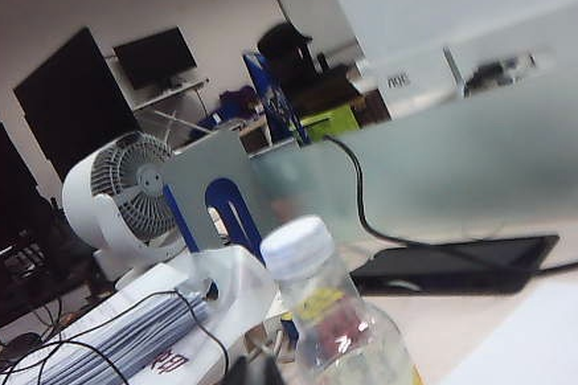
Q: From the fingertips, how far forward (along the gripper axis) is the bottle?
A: 0.155 m
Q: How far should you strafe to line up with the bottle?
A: 0.031 m right
